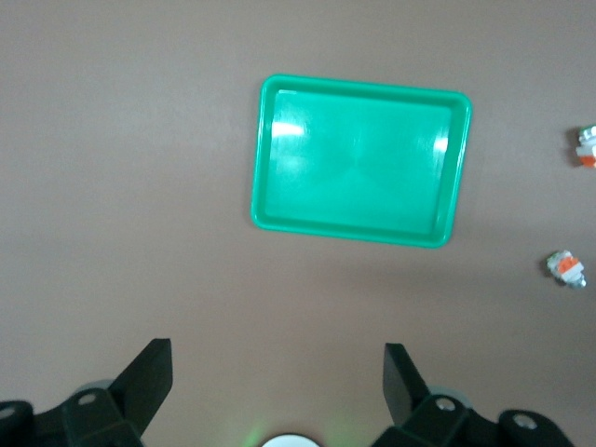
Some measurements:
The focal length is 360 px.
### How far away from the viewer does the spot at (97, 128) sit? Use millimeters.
621 millimeters from the camera.

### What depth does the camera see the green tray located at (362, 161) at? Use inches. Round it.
Maybe 24 inches.

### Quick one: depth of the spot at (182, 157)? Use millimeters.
I'd estimate 624 millimeters.

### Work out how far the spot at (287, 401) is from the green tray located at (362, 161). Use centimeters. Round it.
About 48 centimeters, straight-line.

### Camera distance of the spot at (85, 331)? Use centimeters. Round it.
I'd estimate 69 centimeters.

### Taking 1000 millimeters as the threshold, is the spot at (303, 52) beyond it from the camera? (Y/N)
N

